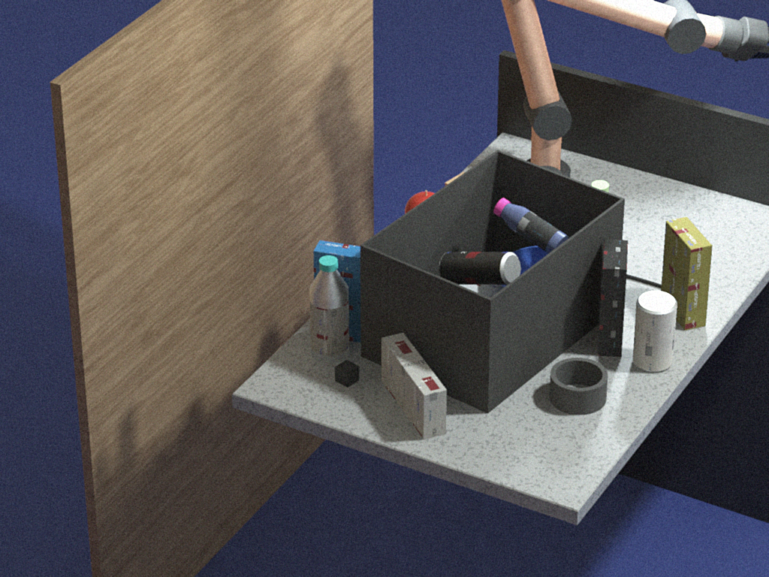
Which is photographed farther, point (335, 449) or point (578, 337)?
point (335, 449)

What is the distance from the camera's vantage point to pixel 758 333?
4.76m

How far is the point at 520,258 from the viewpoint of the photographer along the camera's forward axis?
168.83 inches

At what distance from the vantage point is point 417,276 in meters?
4.04

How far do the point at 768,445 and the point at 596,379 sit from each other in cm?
86.6

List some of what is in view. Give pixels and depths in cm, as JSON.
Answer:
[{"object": "bottle", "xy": [530, 226], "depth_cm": 421.4}]

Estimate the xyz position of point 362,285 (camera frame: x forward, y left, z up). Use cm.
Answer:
(413.5, 3.6, 0.5)

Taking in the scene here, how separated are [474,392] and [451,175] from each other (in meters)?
2.04

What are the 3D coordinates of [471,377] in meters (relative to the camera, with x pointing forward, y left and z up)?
(4.070, -0.139, -0.143)

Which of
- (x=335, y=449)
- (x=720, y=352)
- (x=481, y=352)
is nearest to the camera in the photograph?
(x=481, y=352)

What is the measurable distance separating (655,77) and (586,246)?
7.831 feet

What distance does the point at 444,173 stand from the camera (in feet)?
19.94

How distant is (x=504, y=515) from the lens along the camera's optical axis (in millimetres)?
5001

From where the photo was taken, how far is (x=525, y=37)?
4461 millimetres

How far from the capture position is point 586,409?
13.373 feet

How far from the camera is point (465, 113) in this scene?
6.32m

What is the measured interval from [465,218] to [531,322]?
0.31m
